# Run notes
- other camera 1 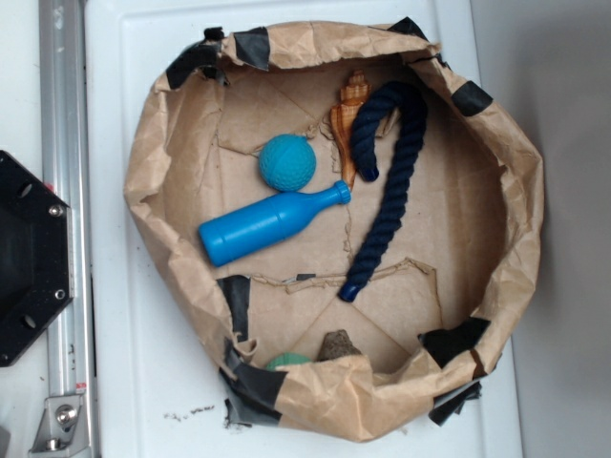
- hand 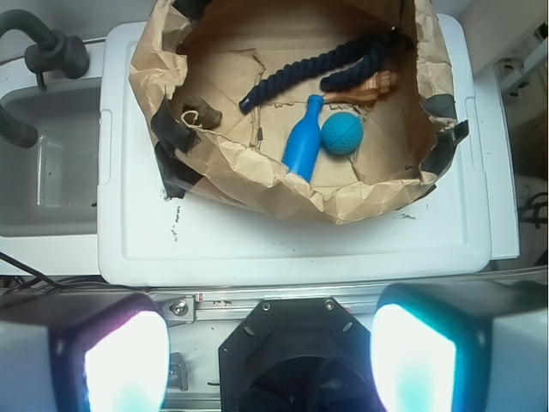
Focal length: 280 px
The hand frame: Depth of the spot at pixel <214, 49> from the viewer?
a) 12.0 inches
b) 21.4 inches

a

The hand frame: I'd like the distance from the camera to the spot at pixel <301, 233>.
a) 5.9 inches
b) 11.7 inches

b

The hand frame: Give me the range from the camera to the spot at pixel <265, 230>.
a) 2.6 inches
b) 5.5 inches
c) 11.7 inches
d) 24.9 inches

c

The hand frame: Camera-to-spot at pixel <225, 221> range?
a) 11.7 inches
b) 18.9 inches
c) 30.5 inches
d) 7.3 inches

a

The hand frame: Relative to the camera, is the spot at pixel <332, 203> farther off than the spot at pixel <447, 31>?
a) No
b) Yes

a

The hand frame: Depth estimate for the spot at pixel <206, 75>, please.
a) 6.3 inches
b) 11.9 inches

b

